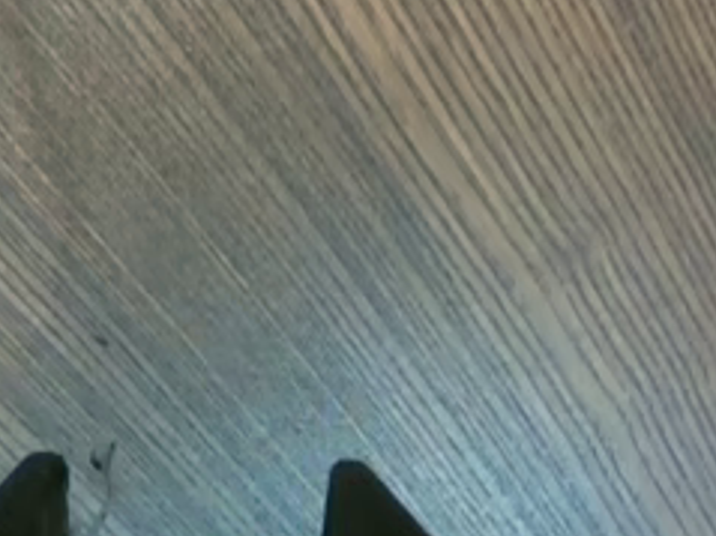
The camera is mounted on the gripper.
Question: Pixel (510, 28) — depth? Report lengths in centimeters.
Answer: 17.9

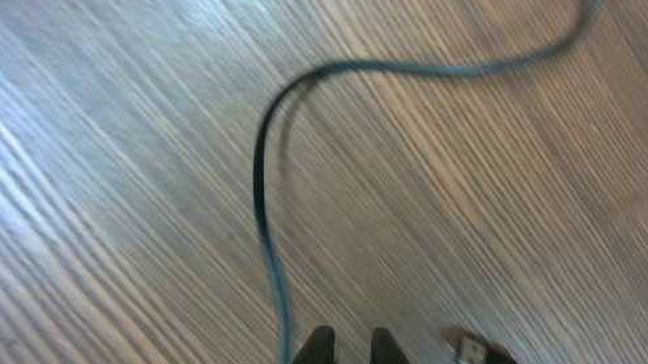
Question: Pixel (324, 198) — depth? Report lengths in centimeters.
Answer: 17.8

